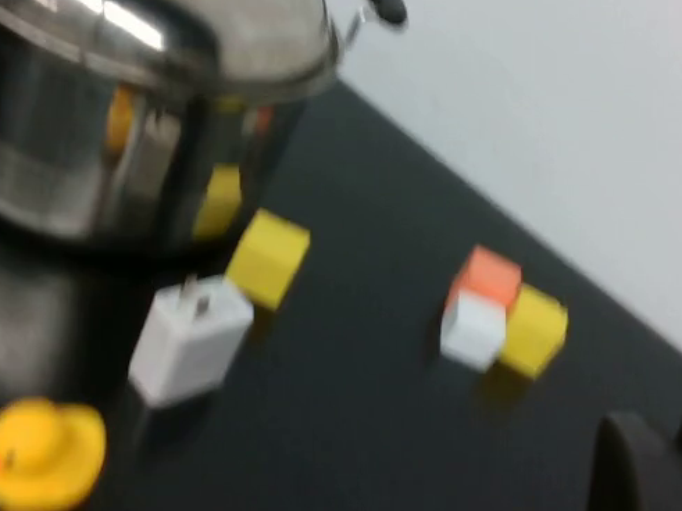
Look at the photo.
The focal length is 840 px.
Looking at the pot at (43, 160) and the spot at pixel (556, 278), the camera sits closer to the pot at (43, 160).
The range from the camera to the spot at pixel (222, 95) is 0.42 metres.
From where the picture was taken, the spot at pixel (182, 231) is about 0.49 metres away.
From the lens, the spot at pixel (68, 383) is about 0.41 metres away.
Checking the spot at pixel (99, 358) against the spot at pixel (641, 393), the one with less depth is the spot at pixel (99, 358).
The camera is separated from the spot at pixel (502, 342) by 0.53 metres.
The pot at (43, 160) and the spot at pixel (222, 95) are 0.10 metres apart.
